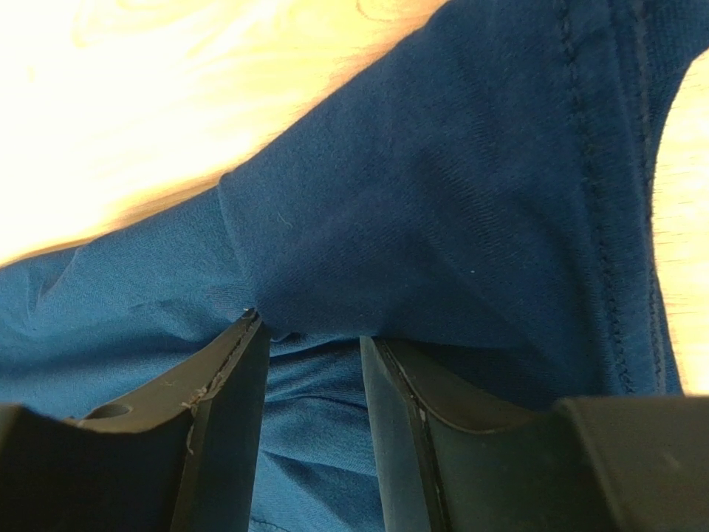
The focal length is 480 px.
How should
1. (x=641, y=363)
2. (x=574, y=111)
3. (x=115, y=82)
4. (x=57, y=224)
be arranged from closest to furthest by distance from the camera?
(x=574, y=111)
(x=641, y=363)
(x=115, y=82)
(x=57, y=224)

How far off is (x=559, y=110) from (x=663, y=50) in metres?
0.019

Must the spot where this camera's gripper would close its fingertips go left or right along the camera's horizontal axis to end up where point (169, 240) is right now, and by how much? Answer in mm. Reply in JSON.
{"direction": "left", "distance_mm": 50}

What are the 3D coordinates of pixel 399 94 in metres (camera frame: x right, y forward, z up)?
(0.010, 0.108, 0.039)

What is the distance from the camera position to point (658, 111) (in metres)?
0.095

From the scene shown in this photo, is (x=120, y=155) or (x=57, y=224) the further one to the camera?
(x=57, y=224)

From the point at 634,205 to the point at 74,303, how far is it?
0.660 feet

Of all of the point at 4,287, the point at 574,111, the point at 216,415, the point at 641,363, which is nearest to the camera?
the point at 216,415

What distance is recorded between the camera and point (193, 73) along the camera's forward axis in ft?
0.422

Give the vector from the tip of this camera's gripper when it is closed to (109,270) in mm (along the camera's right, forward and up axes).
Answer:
(-81, 26, 15)

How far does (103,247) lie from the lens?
17.5 centimetres

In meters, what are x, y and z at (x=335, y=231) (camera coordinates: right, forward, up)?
(-0.005, 0.127, 0.009)

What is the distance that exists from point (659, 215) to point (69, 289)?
204 millimetres

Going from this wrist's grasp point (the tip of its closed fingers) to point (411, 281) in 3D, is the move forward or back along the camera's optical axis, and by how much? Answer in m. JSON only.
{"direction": "back", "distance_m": 0.024}

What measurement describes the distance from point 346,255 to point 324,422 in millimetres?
68

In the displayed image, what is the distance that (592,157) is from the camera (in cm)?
10.1

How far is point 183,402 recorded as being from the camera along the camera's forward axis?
75 mm

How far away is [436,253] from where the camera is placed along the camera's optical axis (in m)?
0.120

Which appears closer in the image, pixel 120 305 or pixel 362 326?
pixel 362 326

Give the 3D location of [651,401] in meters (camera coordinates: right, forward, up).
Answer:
(0.021, 0.036, -0.010)

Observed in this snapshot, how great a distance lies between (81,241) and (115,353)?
51mm

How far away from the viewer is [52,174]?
17.4cm

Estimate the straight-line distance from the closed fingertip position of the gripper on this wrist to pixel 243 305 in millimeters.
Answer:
25

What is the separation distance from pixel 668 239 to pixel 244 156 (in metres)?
0.108

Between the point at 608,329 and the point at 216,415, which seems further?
the point at 608,329

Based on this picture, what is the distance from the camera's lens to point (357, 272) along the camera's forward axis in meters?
0.128

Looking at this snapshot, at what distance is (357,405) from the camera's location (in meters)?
0.160
